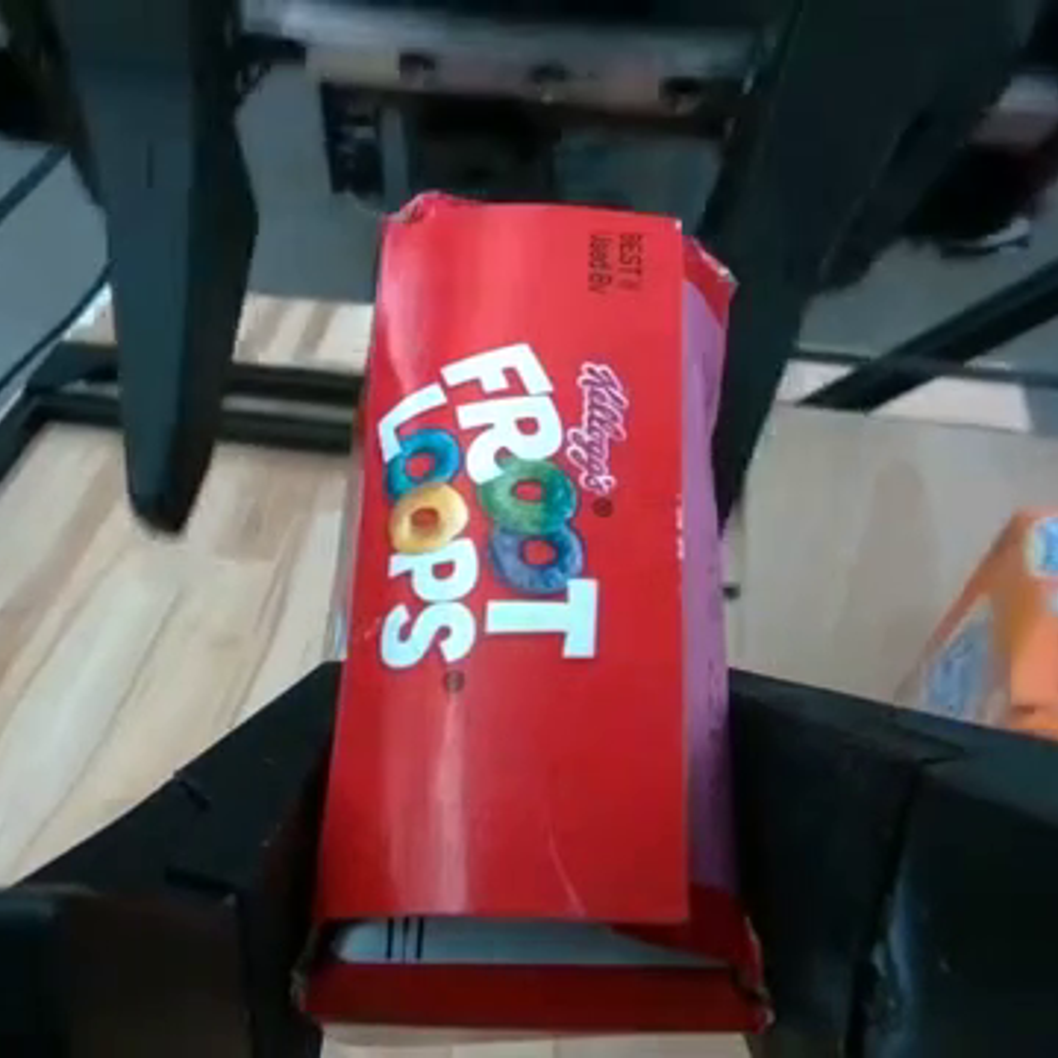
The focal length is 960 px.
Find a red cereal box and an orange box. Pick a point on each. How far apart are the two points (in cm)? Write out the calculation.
Red cereal box: at (527, 906), depth ≈ 7.1 cm
Orange box: at (1056, 659), depth ≈ 22.2 cm
Difference in the image plane ≈ 14.3 cm
Depth difference = 22.2 - 7.1 = 15.1 cm
Straight-line distance = sqrt(difference in the image plane^2 + depth difference^2) = sqrt(14.3^2 + 15.1^2) = 20.8 cm
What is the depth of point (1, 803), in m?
0.516
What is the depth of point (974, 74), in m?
0.117
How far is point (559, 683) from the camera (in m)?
0.076
